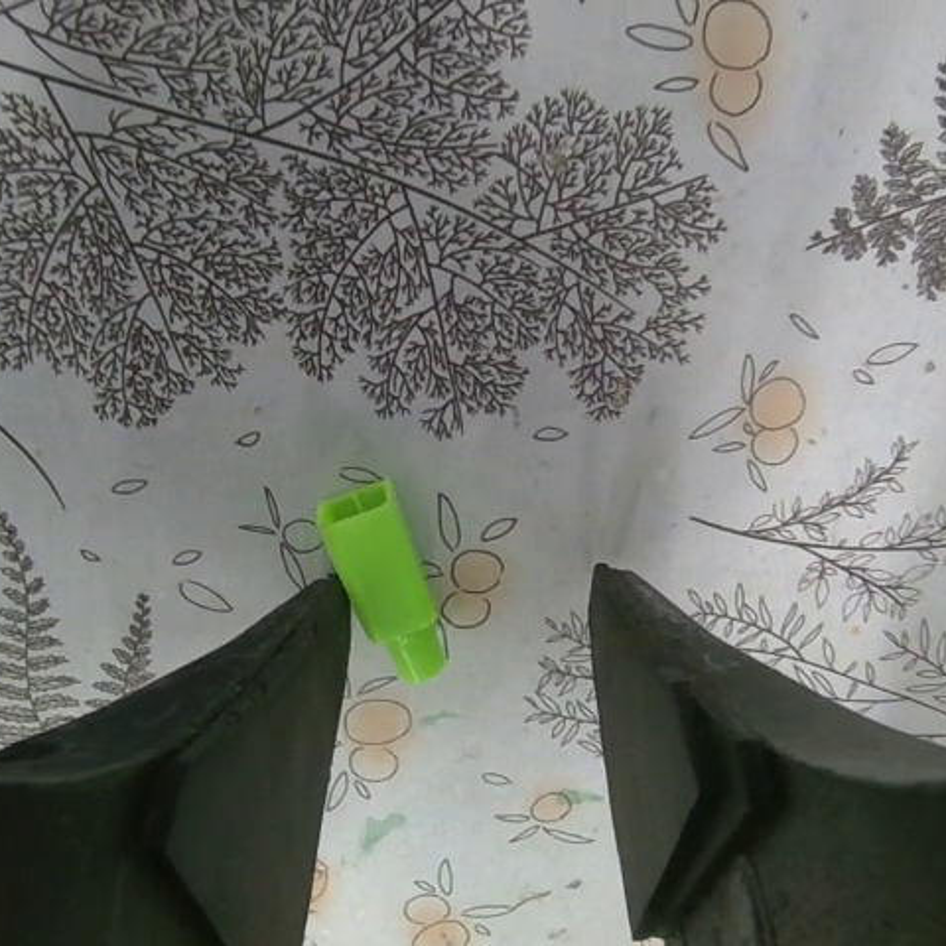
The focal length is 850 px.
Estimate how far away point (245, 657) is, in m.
0.100
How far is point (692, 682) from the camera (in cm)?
9.0
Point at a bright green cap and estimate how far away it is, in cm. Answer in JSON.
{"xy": [361, 521], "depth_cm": 13.9}
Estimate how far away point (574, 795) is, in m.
0.175
